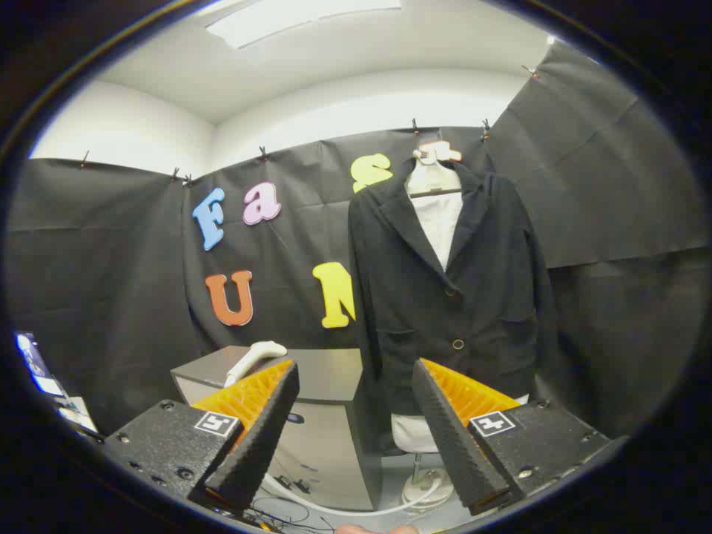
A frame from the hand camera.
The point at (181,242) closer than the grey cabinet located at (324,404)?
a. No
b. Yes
a

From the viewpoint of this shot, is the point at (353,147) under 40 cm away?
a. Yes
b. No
b

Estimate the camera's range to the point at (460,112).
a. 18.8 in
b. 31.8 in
b

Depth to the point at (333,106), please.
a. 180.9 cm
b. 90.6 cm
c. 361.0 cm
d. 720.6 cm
b

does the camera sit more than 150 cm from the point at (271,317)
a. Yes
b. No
b

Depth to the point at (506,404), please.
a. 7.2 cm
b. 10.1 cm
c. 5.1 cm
a

